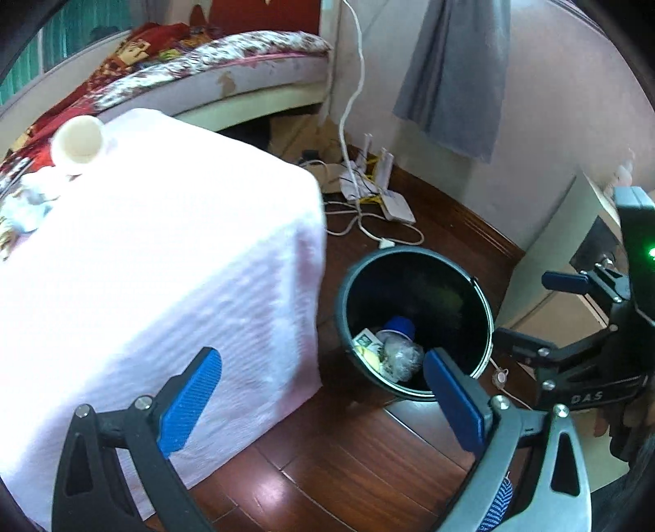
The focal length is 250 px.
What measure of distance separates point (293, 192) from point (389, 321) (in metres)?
0.429

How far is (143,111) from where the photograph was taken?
0.996ft

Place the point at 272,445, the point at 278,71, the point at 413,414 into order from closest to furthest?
the point at 272,445, the point at 413,414, the point at 278,71

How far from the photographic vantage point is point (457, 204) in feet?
2.545

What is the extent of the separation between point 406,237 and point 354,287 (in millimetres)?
462

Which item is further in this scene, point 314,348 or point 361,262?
point 361,262

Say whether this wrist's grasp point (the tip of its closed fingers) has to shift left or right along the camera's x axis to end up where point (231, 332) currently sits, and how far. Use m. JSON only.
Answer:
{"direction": "left", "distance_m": 0.058}

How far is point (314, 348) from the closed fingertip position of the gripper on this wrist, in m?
0.186

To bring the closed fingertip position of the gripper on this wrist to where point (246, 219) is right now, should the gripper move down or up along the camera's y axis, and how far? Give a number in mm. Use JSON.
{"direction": "up", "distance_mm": 66}

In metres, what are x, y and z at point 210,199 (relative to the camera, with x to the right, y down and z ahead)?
(-0.063, -0.045, 0.128)

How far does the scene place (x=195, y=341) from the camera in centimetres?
13.1

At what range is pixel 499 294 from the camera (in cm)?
64.9

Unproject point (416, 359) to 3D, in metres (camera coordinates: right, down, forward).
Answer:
(0.184, 0.154, 0.440)

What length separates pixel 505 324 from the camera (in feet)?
1.647

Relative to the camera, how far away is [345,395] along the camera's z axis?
0.474 m

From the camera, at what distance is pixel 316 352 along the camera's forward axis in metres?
0.320

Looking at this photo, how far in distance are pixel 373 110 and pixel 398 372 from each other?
884mm

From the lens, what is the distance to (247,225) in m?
0.127

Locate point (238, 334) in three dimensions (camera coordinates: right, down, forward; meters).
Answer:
(-0.056, 0.038, 0.163)

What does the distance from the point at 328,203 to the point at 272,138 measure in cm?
36.6

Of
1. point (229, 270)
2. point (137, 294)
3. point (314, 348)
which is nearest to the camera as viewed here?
point (137, 294)

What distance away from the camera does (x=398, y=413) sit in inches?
17.82

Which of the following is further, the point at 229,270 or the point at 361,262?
the point at 361,262

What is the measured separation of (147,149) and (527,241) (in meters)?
0.996

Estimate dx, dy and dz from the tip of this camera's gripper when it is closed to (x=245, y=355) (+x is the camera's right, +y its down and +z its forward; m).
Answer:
(-0.060, 0.026, 0.057)

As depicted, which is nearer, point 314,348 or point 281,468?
point 314,348

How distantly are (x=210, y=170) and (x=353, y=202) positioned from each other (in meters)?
0.710
